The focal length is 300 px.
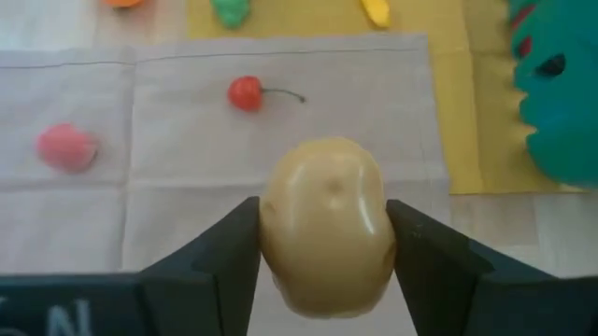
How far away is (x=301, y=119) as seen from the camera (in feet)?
0.756

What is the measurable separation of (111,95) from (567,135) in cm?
31.6

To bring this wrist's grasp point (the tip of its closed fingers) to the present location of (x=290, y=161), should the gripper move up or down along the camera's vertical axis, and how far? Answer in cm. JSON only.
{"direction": "up", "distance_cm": 2.0}

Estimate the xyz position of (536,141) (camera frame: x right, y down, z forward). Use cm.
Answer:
(16.8, -1.7, 21.2)

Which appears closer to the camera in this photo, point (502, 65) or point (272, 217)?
point (272, 217)

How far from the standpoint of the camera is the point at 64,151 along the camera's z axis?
198 mm

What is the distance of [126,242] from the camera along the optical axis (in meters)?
0.206

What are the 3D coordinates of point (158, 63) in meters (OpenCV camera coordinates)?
(-0.110, -0.081, 0.238)

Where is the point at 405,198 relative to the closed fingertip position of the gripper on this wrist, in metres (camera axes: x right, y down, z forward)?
(0.067, 0.005, 0.108)

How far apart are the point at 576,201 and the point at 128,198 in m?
0.323

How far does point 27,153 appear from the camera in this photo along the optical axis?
0.727 feet

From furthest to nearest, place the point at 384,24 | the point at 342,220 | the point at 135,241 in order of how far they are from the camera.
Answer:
the point at 384,24 > the point at 135,241 > the point at 342,220

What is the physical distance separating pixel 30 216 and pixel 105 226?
53mm

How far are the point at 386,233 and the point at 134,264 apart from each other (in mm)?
182

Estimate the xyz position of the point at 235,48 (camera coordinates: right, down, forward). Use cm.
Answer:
(-4.8, -9.2, 23.7)

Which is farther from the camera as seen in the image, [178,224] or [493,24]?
[493,24]

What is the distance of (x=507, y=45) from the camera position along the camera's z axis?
0.777ft

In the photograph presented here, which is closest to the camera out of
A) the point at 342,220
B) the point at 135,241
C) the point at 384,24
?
the point at 342,220

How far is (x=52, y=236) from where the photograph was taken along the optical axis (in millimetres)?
206

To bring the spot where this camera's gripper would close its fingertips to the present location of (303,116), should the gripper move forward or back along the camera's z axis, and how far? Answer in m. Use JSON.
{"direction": "forward", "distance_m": 0.122}

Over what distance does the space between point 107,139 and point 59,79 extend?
0.069 metres

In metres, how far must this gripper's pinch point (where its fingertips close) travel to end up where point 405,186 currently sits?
0.129

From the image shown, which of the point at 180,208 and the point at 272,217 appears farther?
the point at 180,208

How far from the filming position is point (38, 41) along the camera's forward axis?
0.785 ft

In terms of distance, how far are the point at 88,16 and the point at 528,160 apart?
36.2 cm

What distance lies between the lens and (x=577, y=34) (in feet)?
0.557

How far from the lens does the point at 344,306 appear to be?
91mm
